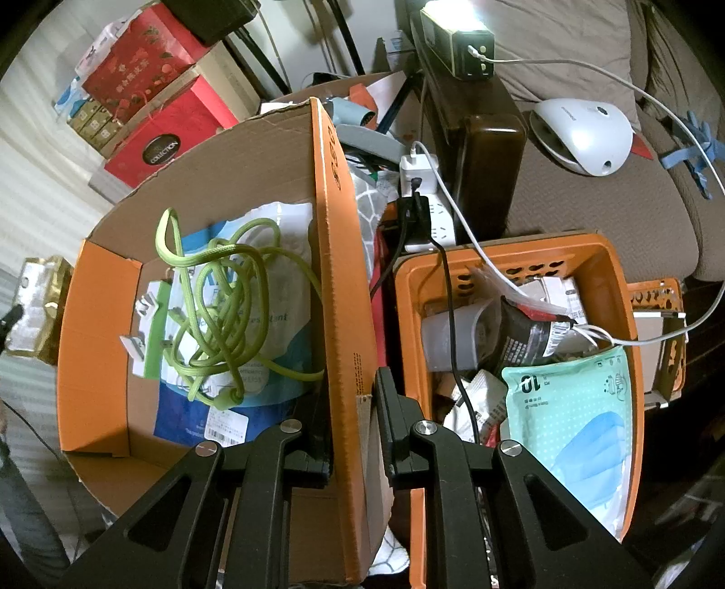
Is it the surface at (309,107) or the power strip that's closer to the camera? The surface at (309,107).
Depth estimate for the mask pack located at (570,407), please. (Unit: centimetres) Roughly is fine. 16 cm.
